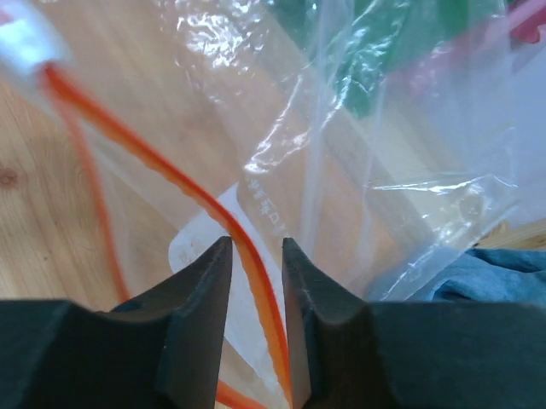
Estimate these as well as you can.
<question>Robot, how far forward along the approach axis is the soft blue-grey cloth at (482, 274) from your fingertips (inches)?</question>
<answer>2.7 inches</answer>
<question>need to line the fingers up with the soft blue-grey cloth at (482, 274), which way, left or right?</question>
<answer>right</answer>
